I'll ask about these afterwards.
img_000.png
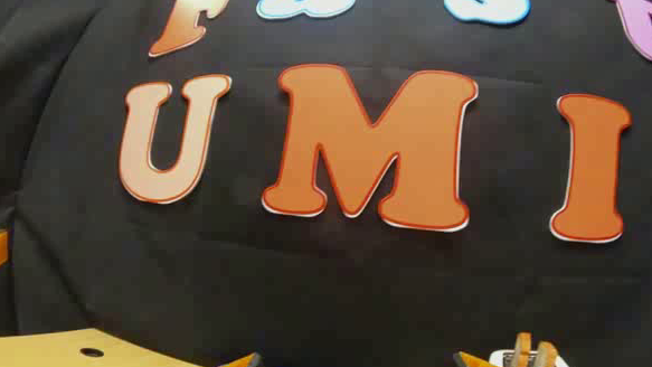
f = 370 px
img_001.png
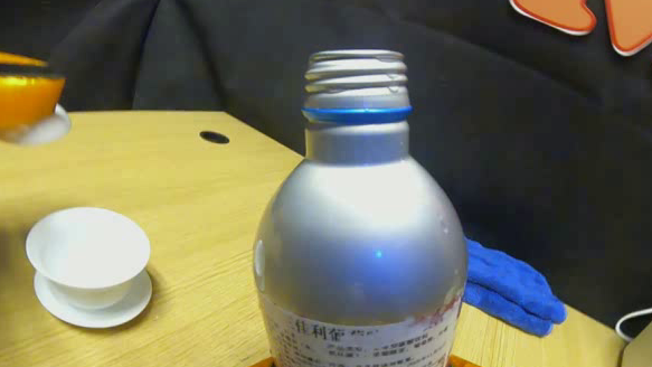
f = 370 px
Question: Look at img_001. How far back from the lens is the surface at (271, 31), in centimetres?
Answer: 54.7 cm

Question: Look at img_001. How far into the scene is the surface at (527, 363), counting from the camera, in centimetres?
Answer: 26.2 cm

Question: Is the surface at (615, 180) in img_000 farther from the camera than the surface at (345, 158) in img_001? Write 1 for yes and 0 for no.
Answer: 1

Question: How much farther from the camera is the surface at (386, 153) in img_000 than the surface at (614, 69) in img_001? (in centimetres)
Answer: 23.3 cm

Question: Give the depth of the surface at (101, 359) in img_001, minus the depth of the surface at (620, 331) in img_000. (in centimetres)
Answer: -22.6 cm

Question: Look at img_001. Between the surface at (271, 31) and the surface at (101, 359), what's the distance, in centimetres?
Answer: 56.1 cm

